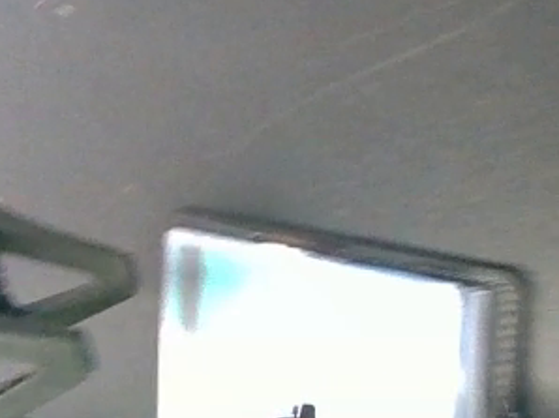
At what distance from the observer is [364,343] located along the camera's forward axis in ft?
0.649

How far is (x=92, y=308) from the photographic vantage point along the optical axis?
10.21 inches

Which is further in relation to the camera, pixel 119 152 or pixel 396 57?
pixel 119 152

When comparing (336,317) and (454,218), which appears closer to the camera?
(454,218)

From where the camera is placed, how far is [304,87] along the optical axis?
230mm

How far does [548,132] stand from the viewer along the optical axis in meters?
0.162

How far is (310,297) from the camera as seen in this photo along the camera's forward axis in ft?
0.714

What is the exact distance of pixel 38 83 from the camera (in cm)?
39.7

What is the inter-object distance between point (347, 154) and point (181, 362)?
4.25 inches

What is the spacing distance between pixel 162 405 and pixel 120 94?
132mm

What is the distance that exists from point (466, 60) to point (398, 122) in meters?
0.027

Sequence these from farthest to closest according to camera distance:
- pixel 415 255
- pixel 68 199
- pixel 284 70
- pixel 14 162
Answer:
pixel 14 162 → pixel 68 199 → pixel 284 70 → pixel 415 255

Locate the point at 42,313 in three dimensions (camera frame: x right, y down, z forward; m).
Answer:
(-0.079, 0.035, 0.261)

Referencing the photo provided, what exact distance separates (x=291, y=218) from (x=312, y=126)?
3.1 cm

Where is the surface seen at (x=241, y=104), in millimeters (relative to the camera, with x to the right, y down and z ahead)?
(-13, -36, 257)

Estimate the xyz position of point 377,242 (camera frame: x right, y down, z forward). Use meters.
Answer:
(0.028, 0.010, 0.207)

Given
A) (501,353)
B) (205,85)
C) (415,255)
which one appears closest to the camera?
(501,353)

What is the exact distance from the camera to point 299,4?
9.12 inches

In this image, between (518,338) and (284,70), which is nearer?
(518,338)

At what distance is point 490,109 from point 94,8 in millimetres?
226

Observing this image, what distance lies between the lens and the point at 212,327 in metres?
0.259

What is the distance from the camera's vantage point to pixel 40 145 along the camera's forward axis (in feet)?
1.302
